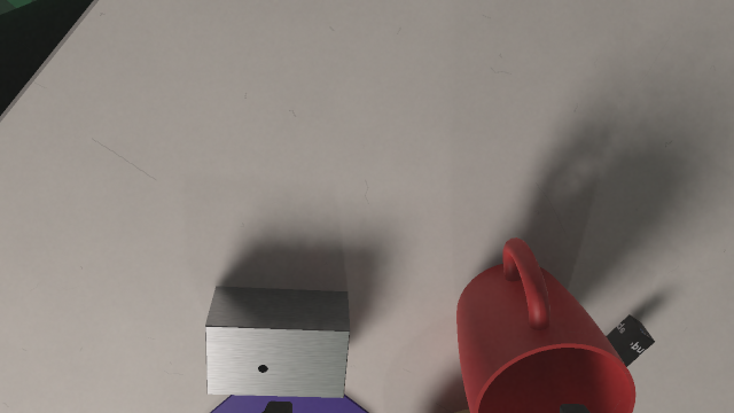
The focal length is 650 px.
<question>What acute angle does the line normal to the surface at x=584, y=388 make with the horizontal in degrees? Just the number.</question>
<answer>4</answer>
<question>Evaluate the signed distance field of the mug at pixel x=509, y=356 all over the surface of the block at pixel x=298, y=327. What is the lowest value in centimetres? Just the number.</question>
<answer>6.1</answer>
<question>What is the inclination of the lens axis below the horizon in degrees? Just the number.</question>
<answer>64</answer>
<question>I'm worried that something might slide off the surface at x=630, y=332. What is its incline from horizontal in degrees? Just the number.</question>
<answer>90</answer>
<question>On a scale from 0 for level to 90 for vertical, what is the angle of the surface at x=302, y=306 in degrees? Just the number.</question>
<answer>90</answer>
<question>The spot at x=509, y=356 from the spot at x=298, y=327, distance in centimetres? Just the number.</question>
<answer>11.2</answer>
